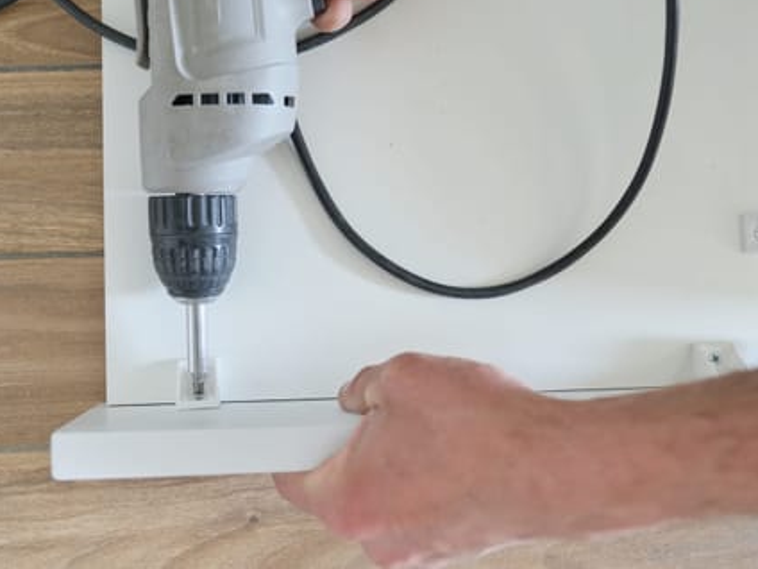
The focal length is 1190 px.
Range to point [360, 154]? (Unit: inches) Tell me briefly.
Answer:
25.4 in, roughly.
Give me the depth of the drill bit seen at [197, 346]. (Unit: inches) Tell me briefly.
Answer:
Approximately 24.1 in.
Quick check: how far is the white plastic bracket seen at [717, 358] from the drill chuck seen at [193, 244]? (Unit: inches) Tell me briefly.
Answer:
They're about 11.4 in apart.
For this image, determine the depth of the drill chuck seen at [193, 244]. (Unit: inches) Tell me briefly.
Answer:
I'd estimate 23.1 in.
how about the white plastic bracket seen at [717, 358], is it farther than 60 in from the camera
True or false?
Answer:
false
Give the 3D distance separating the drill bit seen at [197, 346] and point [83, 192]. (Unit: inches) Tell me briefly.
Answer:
About 4.3 in.
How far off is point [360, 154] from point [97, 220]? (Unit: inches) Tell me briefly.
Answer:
5.8 in or so.
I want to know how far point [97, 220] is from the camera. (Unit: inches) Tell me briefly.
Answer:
25.3 in or so.
